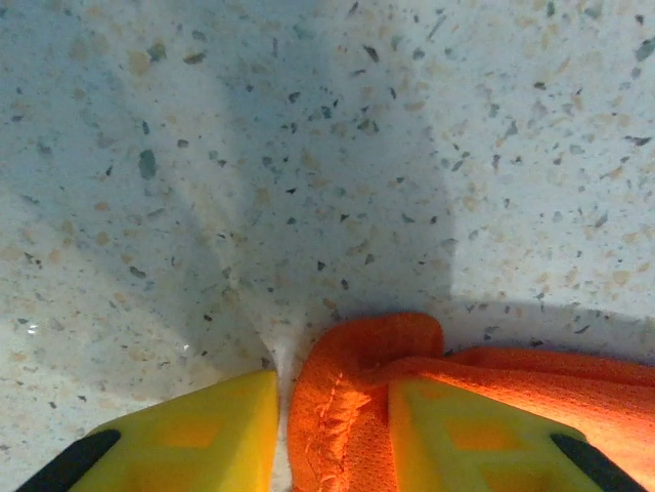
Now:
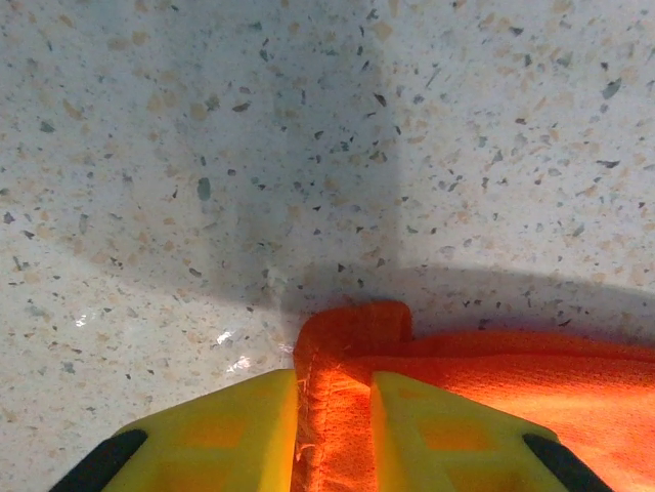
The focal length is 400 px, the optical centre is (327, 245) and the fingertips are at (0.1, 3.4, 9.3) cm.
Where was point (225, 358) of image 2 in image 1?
[177, 378]
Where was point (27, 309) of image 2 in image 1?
out of view
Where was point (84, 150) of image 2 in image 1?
out of view
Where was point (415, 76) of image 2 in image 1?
[414, 24]
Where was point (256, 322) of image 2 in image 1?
[216, 334]
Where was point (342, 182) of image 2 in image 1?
[323, 158]
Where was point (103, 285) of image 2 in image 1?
[17, 289]
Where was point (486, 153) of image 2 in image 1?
[498, 124]
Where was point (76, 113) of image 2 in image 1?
out of view
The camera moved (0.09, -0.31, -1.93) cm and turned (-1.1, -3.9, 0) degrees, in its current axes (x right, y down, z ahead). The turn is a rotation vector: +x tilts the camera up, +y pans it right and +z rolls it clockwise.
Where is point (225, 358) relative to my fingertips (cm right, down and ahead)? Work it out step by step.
In image 1: (177, 378)
Lens distortion: small
Corrected for the turn = (177, 378) rotated by (1.1, 3.9, 0) degrees = (208, 367)
Parallax in x = 208 - 225 = -17 px
Pixels from centre = 208 - 327 = -119 px
Depth = (focal length * move right - pixels from centre * move ahead) / parallax = (400 * 0.09 - (-119) * (-1.93)) / (-17) = (36 - 229.67) / (-17) = -193.67 / (-17) = 11.4 cm
Right of the camera = (x - centre x) * depth / focal length = (225 - 327) * 11.4 / 400 = -2.9 cm
Down from the camera = (y - centre y) * depth / focal length = (358 - 245) * 11.4 / 400 = 3.2 cm
Offset = (right, down, depth) - fingertips = (-2.9, 3.2, 11.4) - (0.1, 3.4, 9.3) = (-3.0, -0.2, 2.1) cm
Between the fingers? no
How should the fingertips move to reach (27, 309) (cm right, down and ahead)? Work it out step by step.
In image 1: out of view, so can't triangulate
Depth ≈ 10.8 cm
Right of the camera = (x - centre x) * depth / focal length = (27 - 327) * 10.8 / 400 = -8.1 cm
Down from the camera = (y - centre y) * depth / focal length = (309 - 245) * 10.8 / 400 = 1.7 cm
Offset = (right, down, depth) - fingertips = (-8.1, 1.7, 10.8) - (0.1, 3.4, 9.3) = (-8.2, -1.7, 1.5) cm
Between the fingers? no
